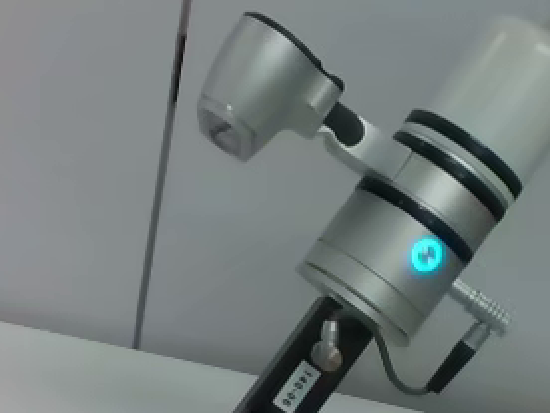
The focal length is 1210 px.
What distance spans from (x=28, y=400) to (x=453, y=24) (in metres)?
0.322

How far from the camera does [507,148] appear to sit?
1.501 feet

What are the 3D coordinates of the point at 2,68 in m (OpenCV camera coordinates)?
(-0.164, -0.082, 0.746)

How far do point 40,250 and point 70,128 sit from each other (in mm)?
82

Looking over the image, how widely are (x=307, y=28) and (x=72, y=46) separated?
141mm

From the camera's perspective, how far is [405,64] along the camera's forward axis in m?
0.717

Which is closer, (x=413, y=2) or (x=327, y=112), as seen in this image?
(x=327, y=112)

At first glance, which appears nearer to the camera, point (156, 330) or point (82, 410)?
point (82, 410)

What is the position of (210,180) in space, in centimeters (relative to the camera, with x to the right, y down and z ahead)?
(-4.0, -1.6, 74.9)

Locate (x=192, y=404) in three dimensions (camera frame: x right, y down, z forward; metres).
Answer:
(-0.049, 0.116, 0.707)

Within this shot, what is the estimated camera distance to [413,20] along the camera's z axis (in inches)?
27.95

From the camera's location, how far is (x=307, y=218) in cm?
74.8

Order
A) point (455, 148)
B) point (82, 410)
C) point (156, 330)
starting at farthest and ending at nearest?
point (156, 330), point (82, 410), point (455, 148)

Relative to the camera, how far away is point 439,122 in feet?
1.517

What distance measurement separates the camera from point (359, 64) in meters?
0.720

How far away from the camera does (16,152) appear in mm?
759

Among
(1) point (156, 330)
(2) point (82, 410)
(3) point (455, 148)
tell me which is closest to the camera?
(3) point (455, 148)

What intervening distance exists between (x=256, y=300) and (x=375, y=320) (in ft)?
1.063

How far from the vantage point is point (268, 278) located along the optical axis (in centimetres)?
76.1

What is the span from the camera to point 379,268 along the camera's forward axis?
1.468 ft

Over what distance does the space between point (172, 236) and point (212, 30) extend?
0.130 m

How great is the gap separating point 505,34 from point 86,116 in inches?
13.48

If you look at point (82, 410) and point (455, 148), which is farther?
point (82, 410)
